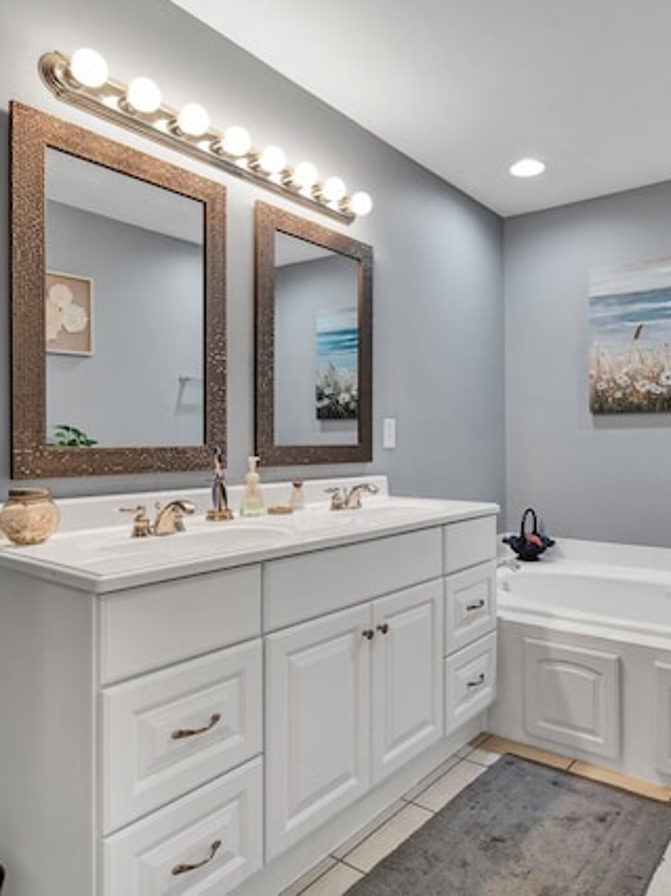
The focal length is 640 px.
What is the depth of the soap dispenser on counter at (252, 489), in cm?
197.9
